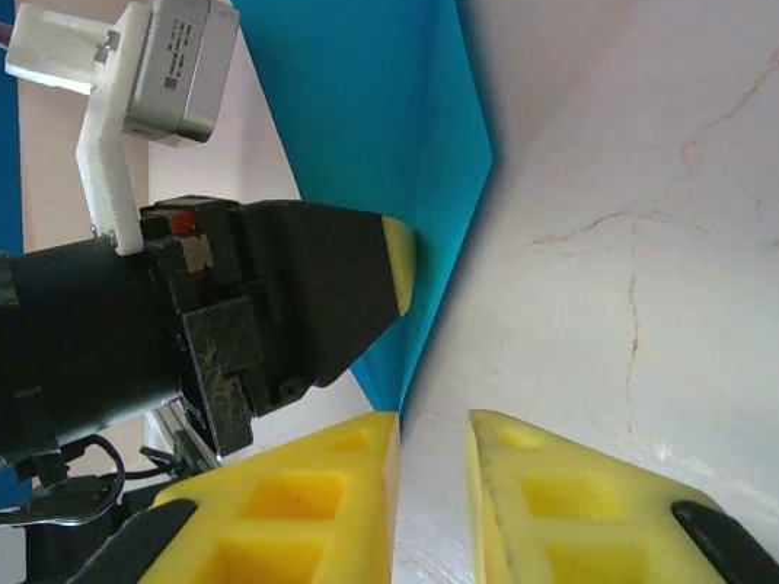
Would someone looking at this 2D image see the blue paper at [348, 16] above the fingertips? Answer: yes
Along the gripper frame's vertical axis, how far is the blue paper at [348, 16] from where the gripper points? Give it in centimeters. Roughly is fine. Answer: up: 5 centimeters
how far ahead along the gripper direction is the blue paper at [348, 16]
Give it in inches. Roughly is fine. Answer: 6 inches
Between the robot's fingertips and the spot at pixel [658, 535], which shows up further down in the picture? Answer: the spot at pixel [658, 535]
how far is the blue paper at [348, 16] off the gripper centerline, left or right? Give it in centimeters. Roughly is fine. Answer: left: 3 centimeters
